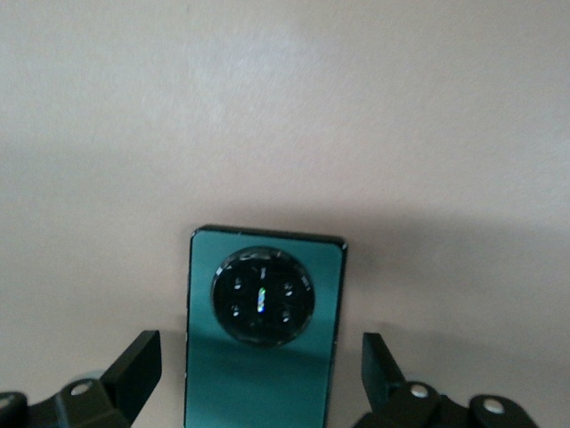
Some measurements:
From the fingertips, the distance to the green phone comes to 15 mm.
